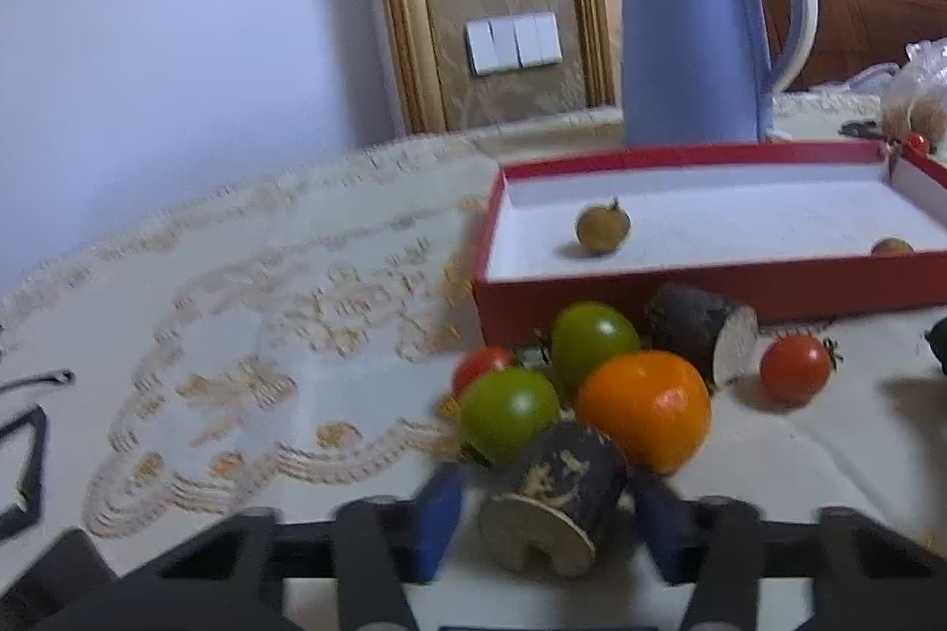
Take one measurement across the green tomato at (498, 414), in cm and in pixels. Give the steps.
Actual size ≈ 3.5 cm
Endpoints: (465, 443), (543, 376)
Apparent size = √((543 − 465)² + (443 − 376)²) = 103 px
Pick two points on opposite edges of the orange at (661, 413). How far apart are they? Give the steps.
Actual size ≈ 4.2 cm
Endpoints: (601, 364), (700, 445)
Apparent size = √((700 − 601)² + (445 − 364)²) = 128 px
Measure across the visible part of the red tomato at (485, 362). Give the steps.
Actual size ≈ 2.5 cm
Endpoints: (451, 384), (506, 349)
Apparent size = √((506 − 451)² + (384 − 349)²) = 65 px
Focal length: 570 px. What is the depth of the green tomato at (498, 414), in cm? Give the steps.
Distance = focal length × actual size ÷ apparent size = 570 × 3.5 ÷ 103 = 19.4 cm
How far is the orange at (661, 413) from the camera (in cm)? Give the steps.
Distance = focal length × actual size ÷ apparent size = 570 × 4.2 ÷ 128 = 18.7 cm
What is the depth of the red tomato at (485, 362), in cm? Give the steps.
Distance = focal length × actual size ÷ apparent size = 570 × 2.5 ÷ 65 = 21.9 cm
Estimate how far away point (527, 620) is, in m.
0.142
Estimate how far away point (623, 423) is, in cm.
17.0
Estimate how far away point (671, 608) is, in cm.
14.0
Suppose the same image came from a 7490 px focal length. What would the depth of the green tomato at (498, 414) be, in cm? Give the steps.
Distance = focal length × actual size ÷ apparent size = 7490 × 3.5 ÷ 103 = 254.5 cm
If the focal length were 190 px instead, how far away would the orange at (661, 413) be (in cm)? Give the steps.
Distance = focal length × actual size ÷ apparent size = 190 × 4.2 ÷ 128 = 6.2 cm
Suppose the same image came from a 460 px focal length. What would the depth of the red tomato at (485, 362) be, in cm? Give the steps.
Distance = focal length × actual size ÷ apparent size = 460 × 2.5 ÷ 65 = 17.7 cm
